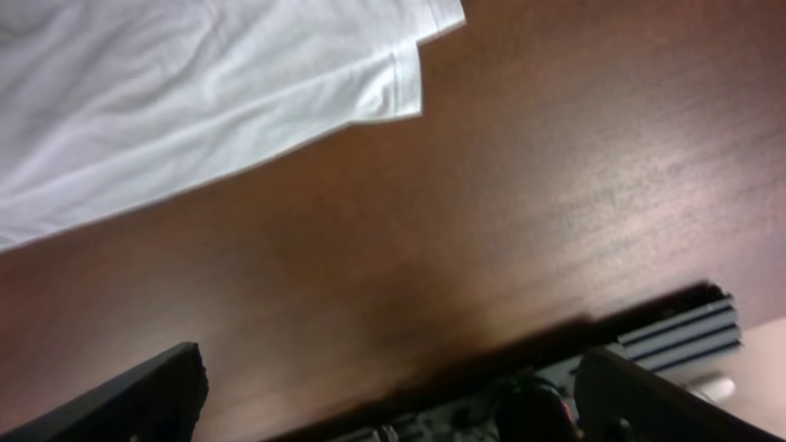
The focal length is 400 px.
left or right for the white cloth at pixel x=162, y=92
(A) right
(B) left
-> B
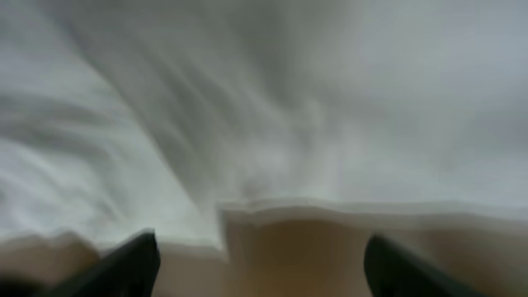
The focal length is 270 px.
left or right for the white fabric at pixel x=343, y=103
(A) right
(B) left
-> A
